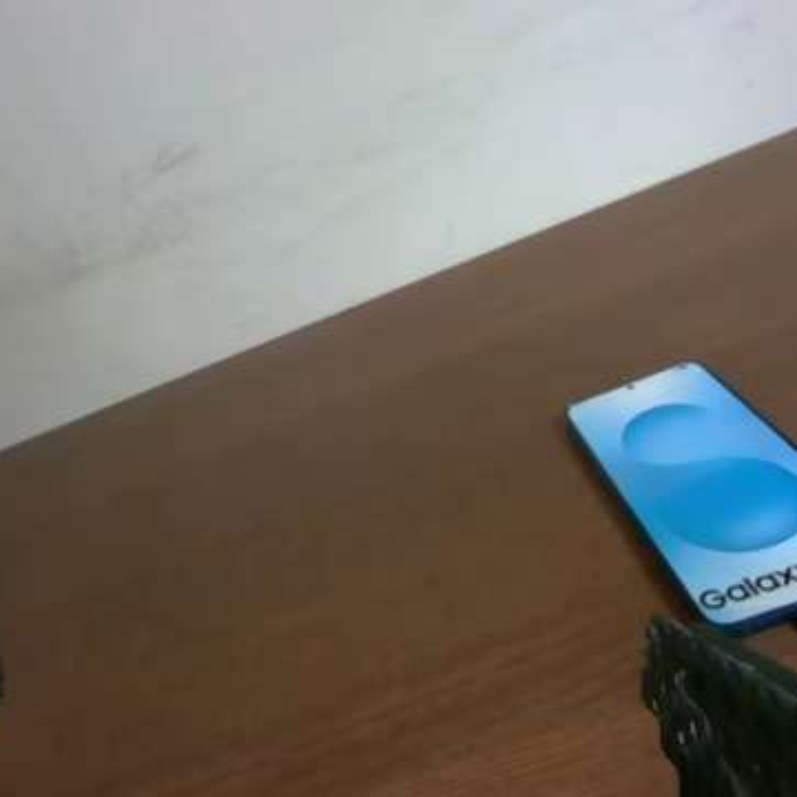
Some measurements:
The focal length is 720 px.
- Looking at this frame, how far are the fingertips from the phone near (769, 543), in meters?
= 0.25
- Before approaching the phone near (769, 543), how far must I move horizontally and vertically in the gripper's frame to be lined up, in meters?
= 0.17 to the right, then 0.10 down
